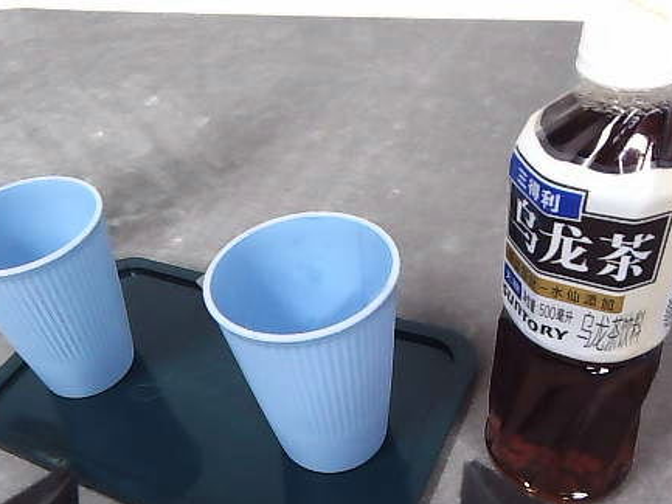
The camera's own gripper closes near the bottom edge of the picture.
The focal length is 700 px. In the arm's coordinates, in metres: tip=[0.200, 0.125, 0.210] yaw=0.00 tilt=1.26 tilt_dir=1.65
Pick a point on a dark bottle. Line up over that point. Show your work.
Dark bottle: pixel (588, 262)
Spot straight below the gripper: below the picture
Error right in the picture ≈ 0.091 m
Error up in the picture ≈ 0.105 m
Picture right, in the arm's axes = (cos(yaw), sin(yaw)) = (cos(0.00), sin(0.00)) = (1.000, 0.000)
Picture up, in the arm's axes = (-sin(yaw), cos(yaw)) = (0.000, 1.000)
Move = error right × picture right + error up × picture up = 0.091 × (1.000, 0.000) + 0.105 × (0.000, 1.000) = (0.091, 0.105) m
New position = tip + move = (0.200, 0.125) + (0.091, 0.105) = (0.291, 0.230) m
Length of the move = √(0.091² + 0.105²) = 0.139 m
Already lined up (within 0.02 m)? 0.139 ≥ 0.02, so no
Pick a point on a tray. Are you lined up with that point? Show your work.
Tray: pixel (210, 462)
Spot straight below the gripper: below the picture
Error right in the picture ≈ -0.072 m
Error up in the picture ≈ 0.155 m
Picture right, in the arm's axes = (cos(yaw), sin(yaw)) = (cos(0.00), sin(0.00)) = (1.000, 0.000)
Picture up, in the arm's axes = (-sin(yaw), cos(yaw)) = (0.000, 1.000)
Move = error right × picture right + error up × picture up = -0.072 × (1.000, 0.000) + 0.155 × (0.000, 1.000) = (-0.072, 0.155) m
New position = tip + move = (0.200, 0.125) + (-0.072, 0.155) = (0.128, 0.280) m
Length of the move = √((-0.072)² + 0.155²) = 0.171 m
Lined up (within 0.02 m)? 0.171 ≥ 0.02, so no
